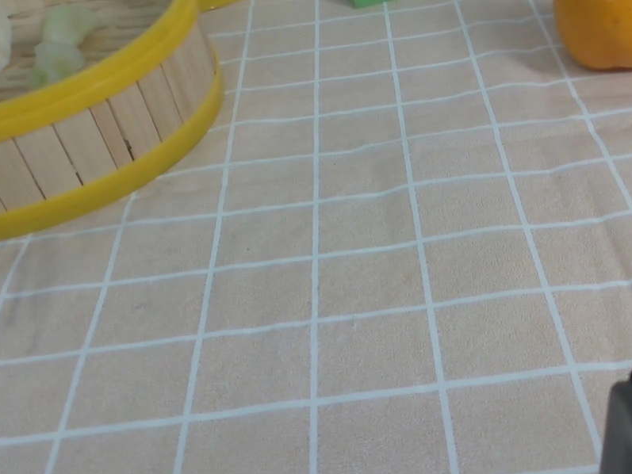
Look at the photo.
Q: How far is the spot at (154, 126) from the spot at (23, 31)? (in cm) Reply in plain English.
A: The spot at (154, 126) and the spot at (23, 31) are 16.7 cm apart.
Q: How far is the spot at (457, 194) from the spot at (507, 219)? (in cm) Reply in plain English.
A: The spot at (457, 194) and the spot at (507, 219) are 3.1 cm apart.
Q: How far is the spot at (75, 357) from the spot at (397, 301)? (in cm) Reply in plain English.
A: The spot at (75, 357) and the spot at (397, 301) are 14.0 cm apart.
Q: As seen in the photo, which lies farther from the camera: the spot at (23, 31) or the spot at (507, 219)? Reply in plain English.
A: Comparing how far the spot at (23, 31) and the spot at (507, 219) are from the camera, the farther is the spot at (23, 31).
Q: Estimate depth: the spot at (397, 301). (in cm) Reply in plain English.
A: The photo places the spot at (397, 301) at a depth of 30.6 cm.
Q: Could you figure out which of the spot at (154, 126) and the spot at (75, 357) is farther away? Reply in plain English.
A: Of the pair the spot at (154, 126) and the spot at (75, 357), the one farther out is the spot at (154, 126).
